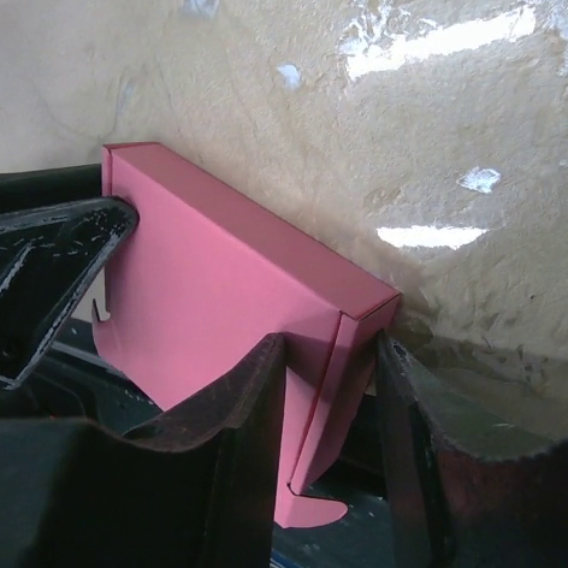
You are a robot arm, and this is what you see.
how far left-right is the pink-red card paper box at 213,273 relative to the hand Left: 4.0 centimeters
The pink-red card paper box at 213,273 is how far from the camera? 16.0 centimeters
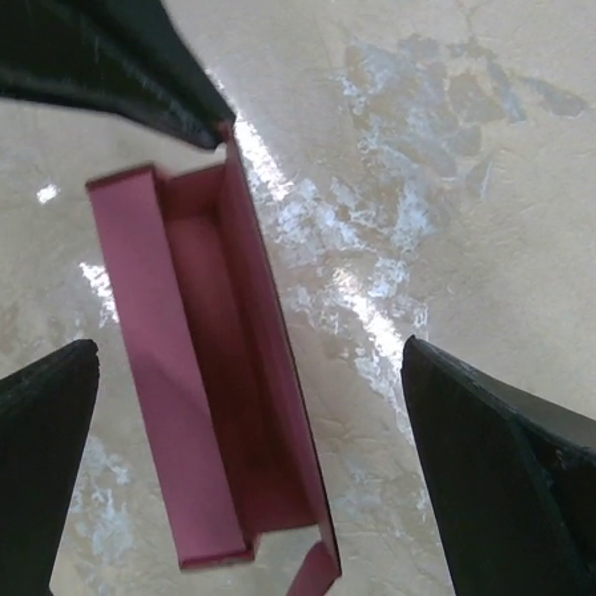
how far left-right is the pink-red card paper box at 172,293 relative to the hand Left: 2.3 centimeters
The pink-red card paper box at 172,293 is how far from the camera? 16.1 centimeters
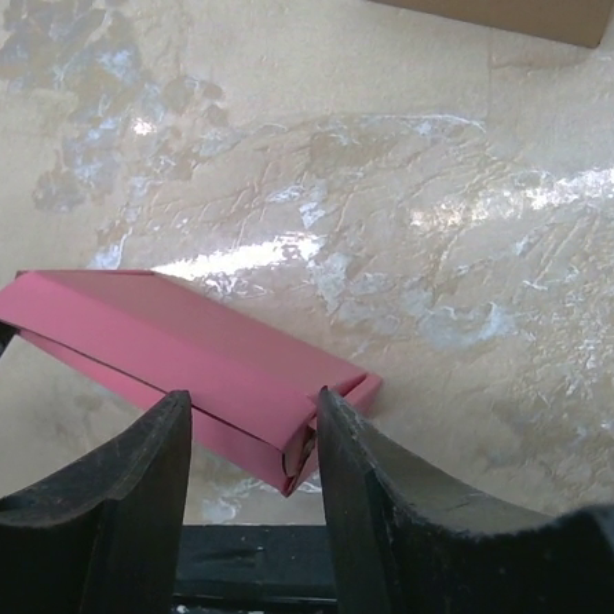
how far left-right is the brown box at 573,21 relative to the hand Right: 10.7 centimeters
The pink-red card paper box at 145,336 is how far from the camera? 18.3 centimeters
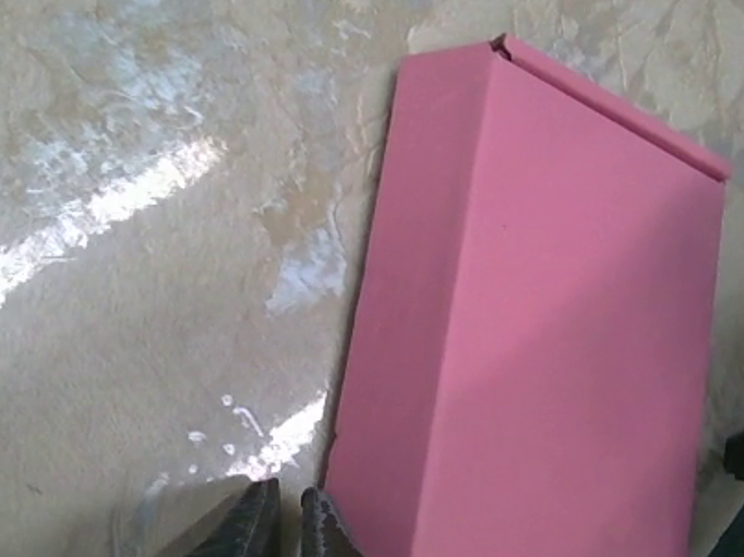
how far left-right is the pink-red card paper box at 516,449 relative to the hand Right: 4.8 centimeters
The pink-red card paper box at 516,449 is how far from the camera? 15.2 centimeters
